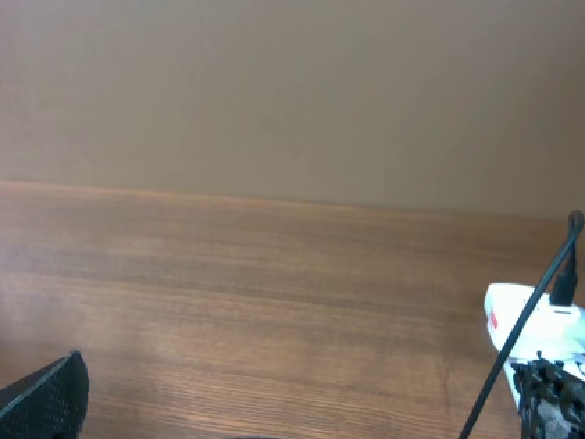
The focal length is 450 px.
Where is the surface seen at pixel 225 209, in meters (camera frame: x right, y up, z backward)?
(-0.090, 0.014, -0.620)

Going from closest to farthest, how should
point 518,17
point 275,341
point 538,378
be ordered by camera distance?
point 538,378, point 275,341, point 518,17

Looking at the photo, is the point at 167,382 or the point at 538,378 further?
the point at 167,382

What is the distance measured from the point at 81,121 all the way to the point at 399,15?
0.46 metres

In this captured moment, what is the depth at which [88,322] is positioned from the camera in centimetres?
40.0

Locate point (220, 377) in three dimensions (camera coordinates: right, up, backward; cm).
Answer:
(-5.5, -12.0, -34.5)

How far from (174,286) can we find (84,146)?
33.4 centimetres

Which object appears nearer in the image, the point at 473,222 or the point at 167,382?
the point at 167,382

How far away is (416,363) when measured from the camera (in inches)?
14.15

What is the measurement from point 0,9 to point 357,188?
20.95 inches

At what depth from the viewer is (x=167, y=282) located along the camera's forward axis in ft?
1.51

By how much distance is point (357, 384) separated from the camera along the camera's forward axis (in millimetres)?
340

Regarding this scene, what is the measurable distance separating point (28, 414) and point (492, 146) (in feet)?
1.98

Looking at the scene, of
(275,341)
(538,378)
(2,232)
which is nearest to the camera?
(538,378)

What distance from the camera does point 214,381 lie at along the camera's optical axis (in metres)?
0.34

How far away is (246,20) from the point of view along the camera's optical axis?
1.830ft

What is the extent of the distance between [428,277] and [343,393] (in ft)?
0.63

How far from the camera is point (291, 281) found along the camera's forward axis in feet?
1.53

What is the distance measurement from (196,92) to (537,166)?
0.46 metres

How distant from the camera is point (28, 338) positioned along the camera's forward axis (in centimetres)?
38.2

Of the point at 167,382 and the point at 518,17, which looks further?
the point at 518,17

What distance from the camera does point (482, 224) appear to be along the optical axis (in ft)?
1.94

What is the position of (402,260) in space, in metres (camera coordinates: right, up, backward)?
(0.124, -0.046, -0.504)
